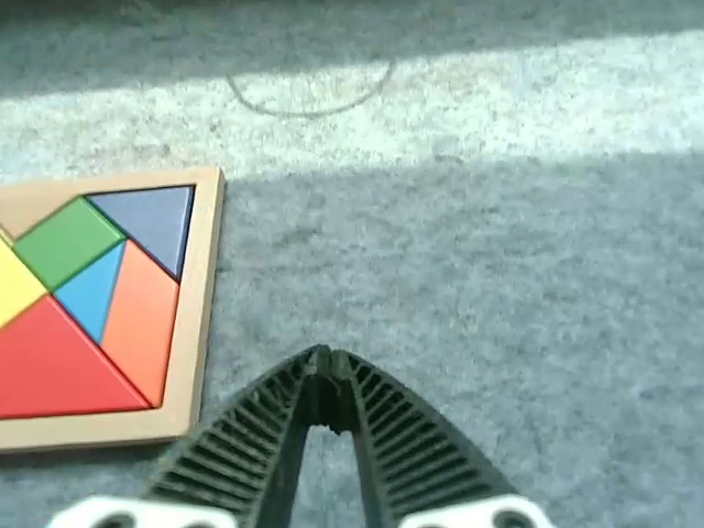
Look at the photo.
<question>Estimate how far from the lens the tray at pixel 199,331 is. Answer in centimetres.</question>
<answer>18.1 cm</answer>
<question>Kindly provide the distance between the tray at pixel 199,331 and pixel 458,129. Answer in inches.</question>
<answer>5.8 in</answer>
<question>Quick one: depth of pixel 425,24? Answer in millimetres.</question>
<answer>285 mm</answer>
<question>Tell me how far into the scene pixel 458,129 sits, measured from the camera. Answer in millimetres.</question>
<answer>237 mm</answer>
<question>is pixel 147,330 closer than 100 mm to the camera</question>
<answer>No</answer>
